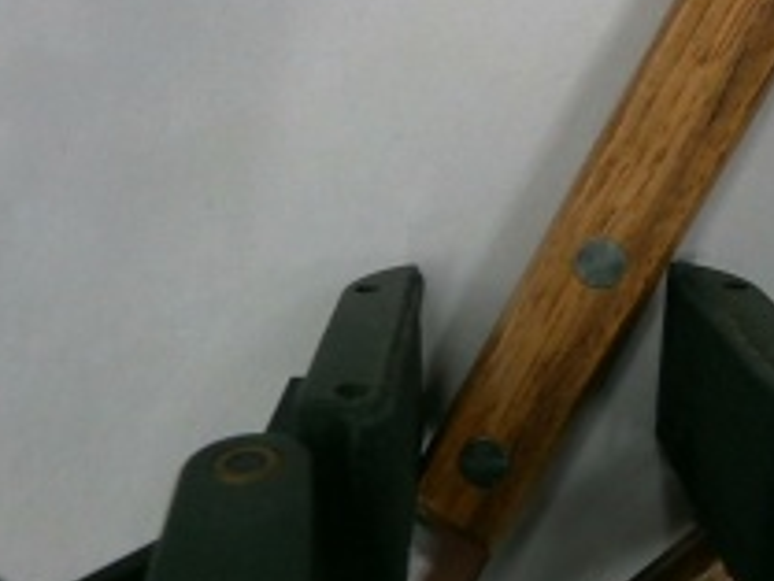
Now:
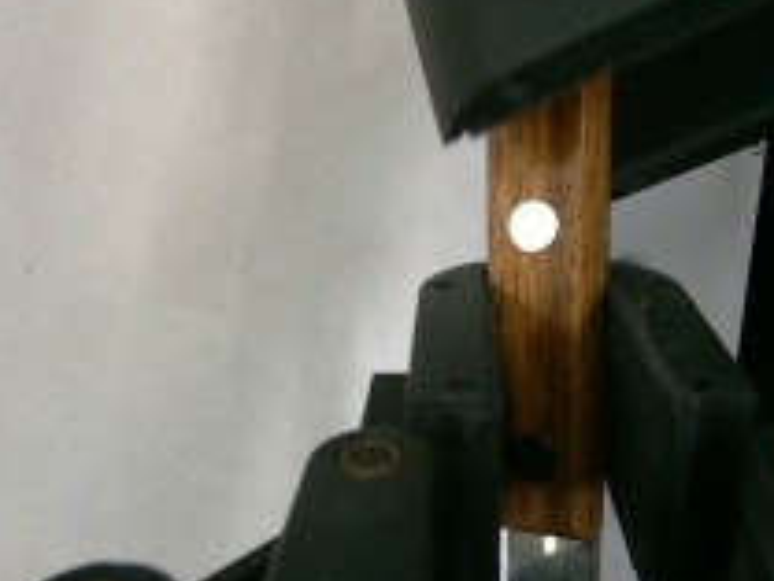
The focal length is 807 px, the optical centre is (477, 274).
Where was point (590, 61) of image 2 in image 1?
moved
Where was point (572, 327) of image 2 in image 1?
moved
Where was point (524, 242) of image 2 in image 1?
moved
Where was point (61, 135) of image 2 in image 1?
out of view
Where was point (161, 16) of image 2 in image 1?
out of view
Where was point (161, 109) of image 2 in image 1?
out of view
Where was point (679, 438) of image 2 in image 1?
on the gripper
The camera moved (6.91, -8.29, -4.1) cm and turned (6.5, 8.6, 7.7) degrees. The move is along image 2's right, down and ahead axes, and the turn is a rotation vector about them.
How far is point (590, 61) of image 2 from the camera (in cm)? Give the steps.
Match in image 1: it moved, so can't triangulate
Depth by eye ≈ 7.8 cm
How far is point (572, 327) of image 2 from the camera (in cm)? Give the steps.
Match in image 1: it moved, so can't triangulate
Depth by eye ≈ 8.4 cm
